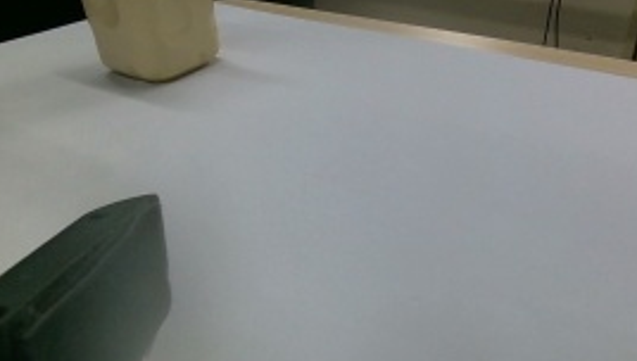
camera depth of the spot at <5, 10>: 0.920 metres
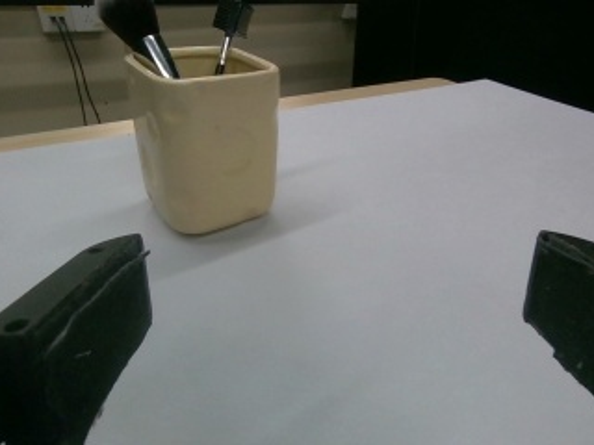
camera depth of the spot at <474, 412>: 0.188 metres
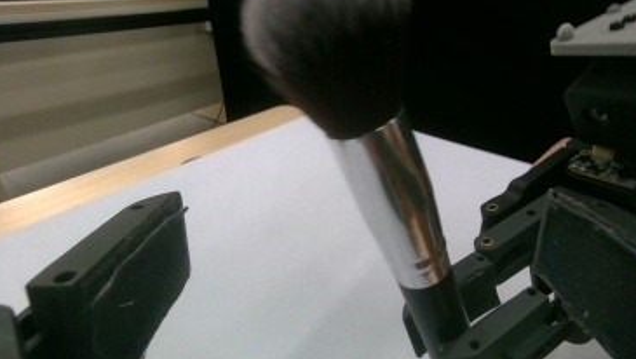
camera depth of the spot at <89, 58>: 1.353 metres
